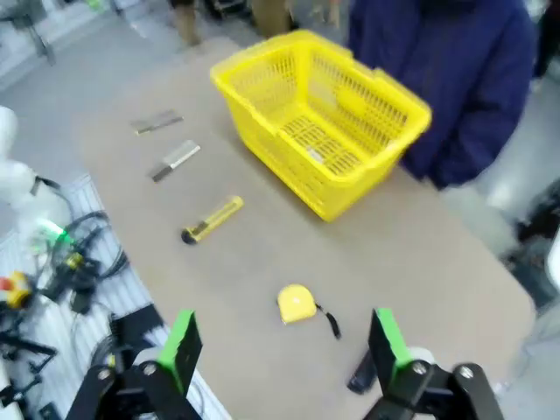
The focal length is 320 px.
Tell which is farther away: the surface at [241, 404] or the surface at [360, 189]. Tell me briefly. Answer: The surface at [360, 189], by depth.
Could you estimate how much farther the surface at [151, 147] is from the camera than the surface at [243, 360]? Tell me briefly. Answer: The surface at [151, 147] sits 240 millimeters further back.
How far back from the lens is the surface at [117, 76]? Tell me briefly. Answer: Around 2356 millimeters.
Depth of the surface at [63, 342] from the viewer? Tell me briefly. Answer: Its depth is about 632 millimeters.
